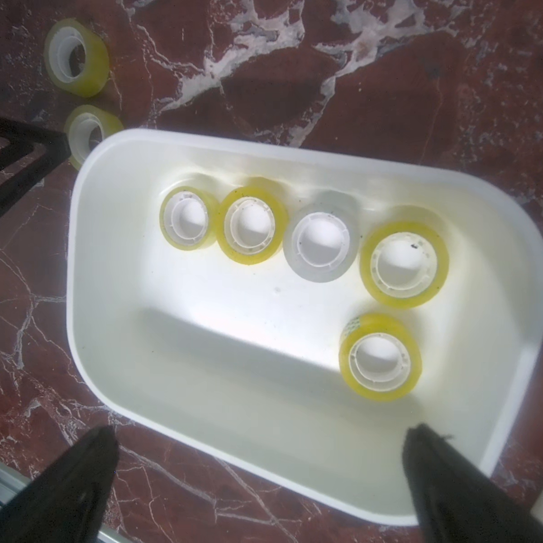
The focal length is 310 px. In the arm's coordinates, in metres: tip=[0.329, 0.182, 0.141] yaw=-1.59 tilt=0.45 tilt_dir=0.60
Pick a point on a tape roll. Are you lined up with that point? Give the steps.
Tape roll: pixel (378, 353)
Spot straight below the gripper: (307, 324)
Gap right in the image ≈ 0.048 m
Gap up in the image ≈ -0.015 m
Image right, in the arm's axes = (cos(yaw), sin(yaw)) = (cos(-1.59), sin(-1.59)) = (-0.019, -1.000)
Image up, in the arm's axes = (-sin(yaw), cos(yaw)) = (1.000, -0.019)
Move = gap right * image right + gap up * image up = 0.048 * (-0.019, -1.000) + (-0.015) * (1.000, -0.019) = (-0.016, -0.048) m
Target = tip + move = (0.329, 0.182) + (-0.016, -0.048) = (0.313, 0.134) m
Distance to move = sqrt((-0.016)^2 + (-0.048)^2) = 0.051 m
Lined up (within 0.02 m)? 0.051 >= 0.02, so no
